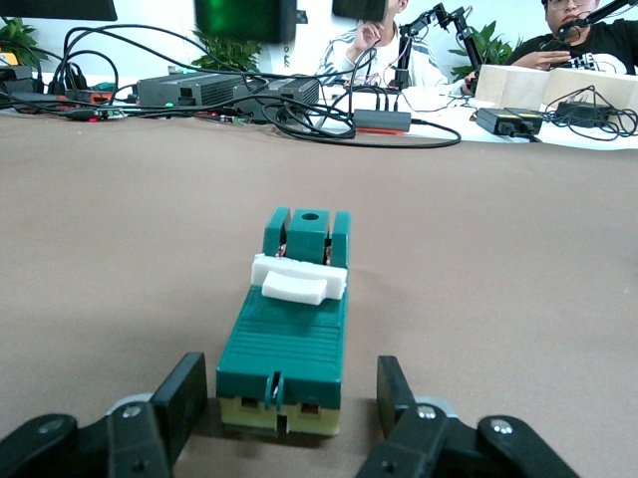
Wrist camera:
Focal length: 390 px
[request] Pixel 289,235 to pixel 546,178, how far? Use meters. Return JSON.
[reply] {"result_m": 0.374}
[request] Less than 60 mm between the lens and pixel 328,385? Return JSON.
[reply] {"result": false}
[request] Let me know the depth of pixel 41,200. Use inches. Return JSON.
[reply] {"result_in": 12.8}
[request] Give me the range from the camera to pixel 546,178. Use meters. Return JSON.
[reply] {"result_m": 0.434}
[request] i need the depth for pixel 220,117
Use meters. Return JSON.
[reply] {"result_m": 0.636}
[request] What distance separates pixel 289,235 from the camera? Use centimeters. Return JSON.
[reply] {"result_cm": 18.4}
